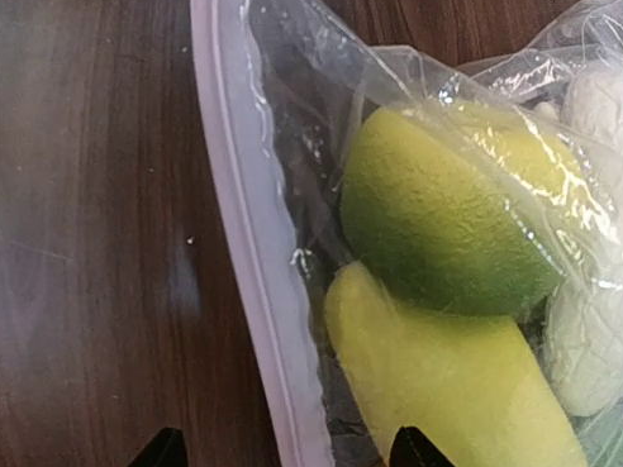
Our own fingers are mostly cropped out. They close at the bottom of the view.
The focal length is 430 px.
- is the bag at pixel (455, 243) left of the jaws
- No.
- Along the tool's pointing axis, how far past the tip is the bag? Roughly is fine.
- Approx. 0.04m.
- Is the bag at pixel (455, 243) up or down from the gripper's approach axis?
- Up.
